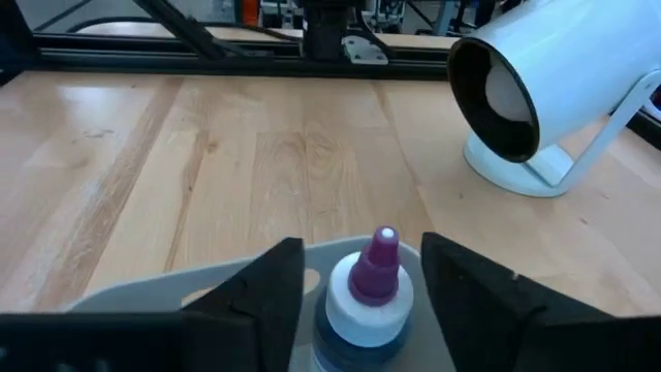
Query: How far does the spot at (x=87, y=288) lie from the point of view of this shot?
Result: 20 centimetres
Query: What depth would a depth sensor at the camera report for the spot at (x=484, y=230)?
Result: 26 centimetres
Query: Which of these is closer to the viewer: the spot at (x=151, y=75) or the spot at (x=434, y=272)?
Result: The spot at (x=434, y=272)
Query: The spot at (x=306, y=227) or the spot at (x=151, y=159), farther from camera?
Result: The spot at (x=151, y=159)
Query: What distance is there between the spot at (x=151, y=159) and the spot at (x=306, y=227)?
Result: 15 centimetres
Query: Please report the distance between the lens and the spot at (x=438, y=165).
Result: 32 centimetres
